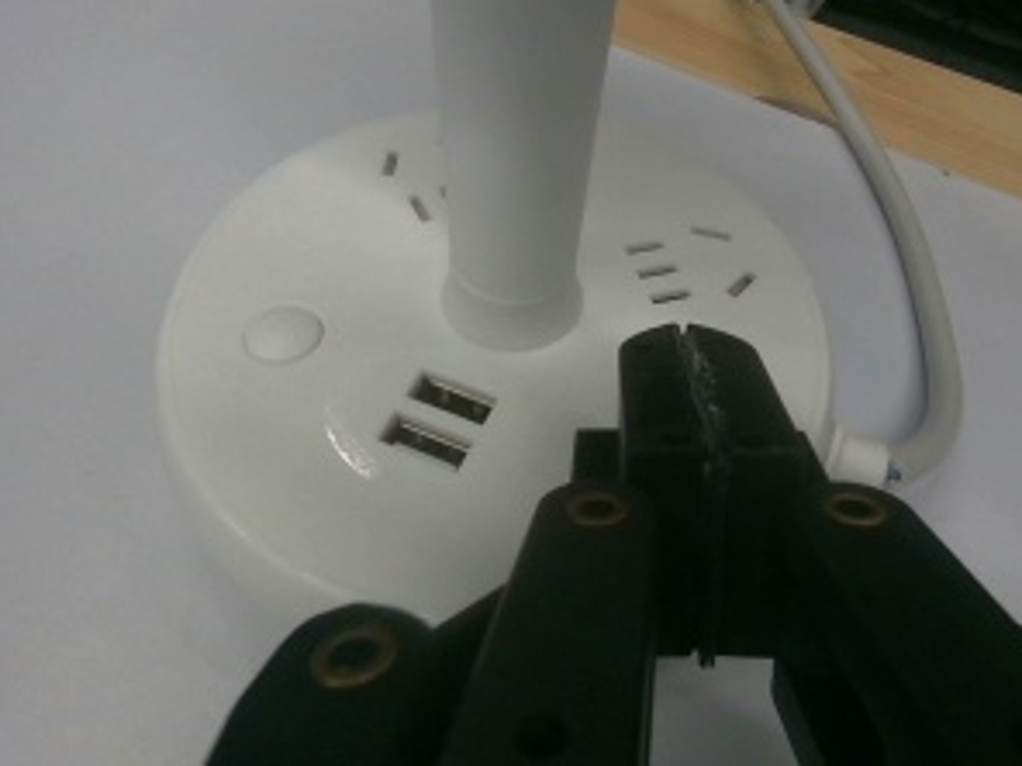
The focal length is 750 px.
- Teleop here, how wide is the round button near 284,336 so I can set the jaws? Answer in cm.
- Best guess: 1.2 centimetres.
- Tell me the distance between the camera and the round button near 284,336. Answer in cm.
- Around 12.3 centimetres.
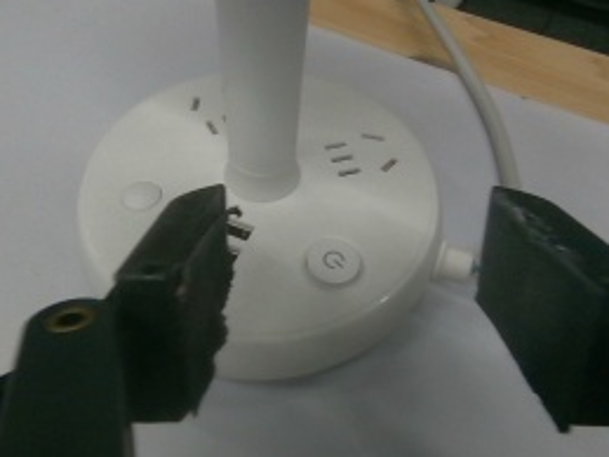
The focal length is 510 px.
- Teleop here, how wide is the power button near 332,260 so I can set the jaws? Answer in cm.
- Best guess: 1.5 centimetres.
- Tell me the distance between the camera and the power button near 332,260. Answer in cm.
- Around 14.7 centimetres.
